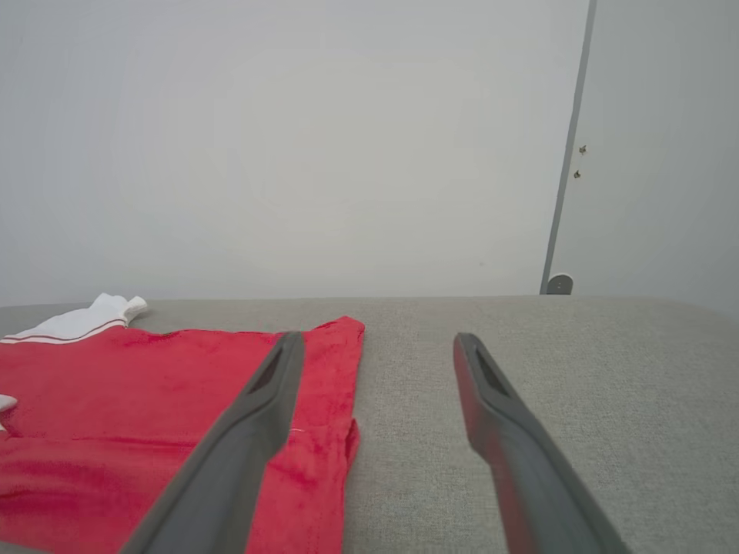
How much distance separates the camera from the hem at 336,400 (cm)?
30.4
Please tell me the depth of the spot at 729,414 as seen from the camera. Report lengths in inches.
11.1
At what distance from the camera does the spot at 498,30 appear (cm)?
47.8
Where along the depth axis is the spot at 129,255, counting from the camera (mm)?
675
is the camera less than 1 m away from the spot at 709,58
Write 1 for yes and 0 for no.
1
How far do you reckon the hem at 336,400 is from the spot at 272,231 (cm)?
39.3
